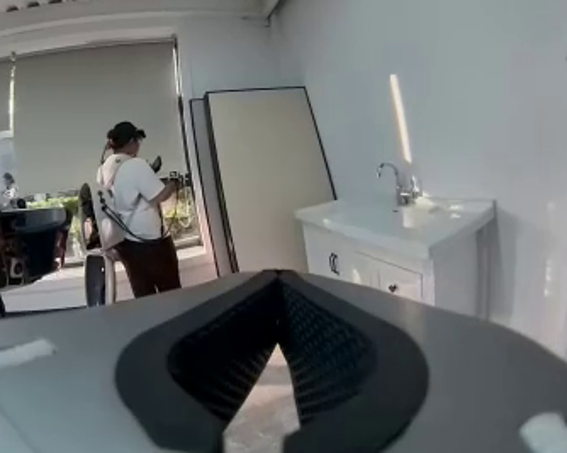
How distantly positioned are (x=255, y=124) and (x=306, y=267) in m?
1.210

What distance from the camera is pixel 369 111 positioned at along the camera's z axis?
1511 millimetres

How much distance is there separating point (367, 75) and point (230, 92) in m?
1.122

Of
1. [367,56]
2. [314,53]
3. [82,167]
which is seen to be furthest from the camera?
[82,167]

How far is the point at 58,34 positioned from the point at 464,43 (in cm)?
322.0

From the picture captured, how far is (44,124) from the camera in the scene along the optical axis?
5.946ft

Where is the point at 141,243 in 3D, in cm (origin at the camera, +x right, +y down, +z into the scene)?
(-95.8, 15.5, 167.6)

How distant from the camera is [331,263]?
154.1 centimetres

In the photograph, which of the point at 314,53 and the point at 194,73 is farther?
the point at 194,73

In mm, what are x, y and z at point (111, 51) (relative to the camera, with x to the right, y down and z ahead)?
(-1786, -1630, 1873)

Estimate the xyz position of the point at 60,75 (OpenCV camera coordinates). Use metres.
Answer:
(-2.254, -1.309, 1.743)

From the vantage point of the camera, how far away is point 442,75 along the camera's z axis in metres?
0.970

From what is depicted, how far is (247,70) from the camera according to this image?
224.0cm

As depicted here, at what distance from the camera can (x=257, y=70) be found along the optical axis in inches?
89.48

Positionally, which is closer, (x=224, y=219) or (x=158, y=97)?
(x=224, y=219)

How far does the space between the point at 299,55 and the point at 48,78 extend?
2.567m

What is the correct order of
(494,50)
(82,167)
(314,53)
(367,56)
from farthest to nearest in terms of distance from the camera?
(82,167)
(314,53)
(367,56)
(494,50)

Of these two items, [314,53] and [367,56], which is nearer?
[367,56]

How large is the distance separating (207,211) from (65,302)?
1.670 metres

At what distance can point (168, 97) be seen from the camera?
2.214 meters

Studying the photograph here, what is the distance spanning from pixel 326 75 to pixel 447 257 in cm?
160.1

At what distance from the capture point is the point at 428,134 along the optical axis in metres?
1.182

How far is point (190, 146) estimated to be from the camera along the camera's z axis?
2326 millimetres
